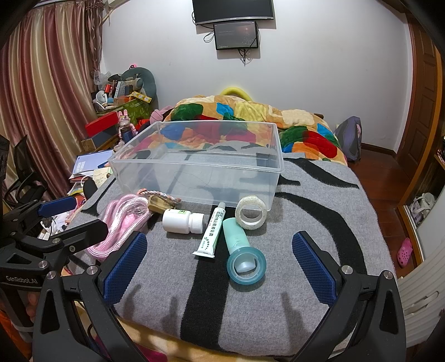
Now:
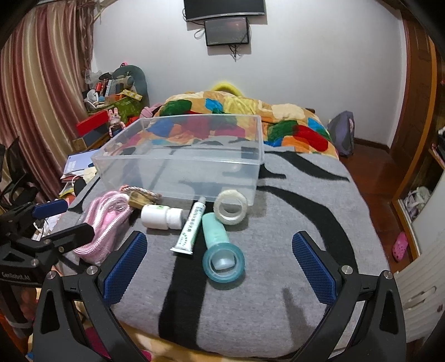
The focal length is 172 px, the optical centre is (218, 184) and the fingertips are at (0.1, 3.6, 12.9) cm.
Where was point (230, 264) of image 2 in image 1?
[251, 267]
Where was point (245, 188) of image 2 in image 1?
[262, 194]
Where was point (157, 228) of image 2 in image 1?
[178, 232]
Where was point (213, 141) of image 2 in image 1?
[226, 146]
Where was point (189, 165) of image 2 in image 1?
[207, 170]
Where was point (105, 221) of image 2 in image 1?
[123, 224]
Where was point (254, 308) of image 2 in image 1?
[273, 308]
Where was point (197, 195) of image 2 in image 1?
[216, 201]
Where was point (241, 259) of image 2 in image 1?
[262, 262]
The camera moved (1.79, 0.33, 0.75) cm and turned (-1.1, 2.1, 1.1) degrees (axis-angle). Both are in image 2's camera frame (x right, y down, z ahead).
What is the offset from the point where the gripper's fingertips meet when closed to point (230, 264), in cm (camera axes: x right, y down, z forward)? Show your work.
Same point in image 1: (251, 267)
Lens distortion: too large to triangulate
Depth ≈ 15.7 cm
Right of the camera ≈ 1.2 cm
Down from the camera ≈ 7.9 cm
From the fingertips = (right, down, depth) - fingertips = (1.2, 7.9, 15.7) - (0.1, 3.6, 12.9) = (1.1, 4.3, 2.8) cm
If I closed now, would that point be between the fingertips? no
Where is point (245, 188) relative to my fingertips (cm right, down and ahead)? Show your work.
Same point in image 1: (262, 194)
Lens distortion: too large to triangulate
Depth ≈ 20.6 cm
Right of the camera = (x - centre x) * depth / focal length = (245 - 218) * 20.6 / 172 = 3.2 cm
Down from the camera = (y - centre y) * depth / focal length = (188 - 184) * 20.6 / 172 = 0.5 cm
From the fingertips = (right, down, depth) - fingertips = (3.2, 0.5, 20.6) - (0.1, 3.6, 12.9) = (3.1, -3.1, 7.7) cm
If I closed now, would that point be between the fingertips? no
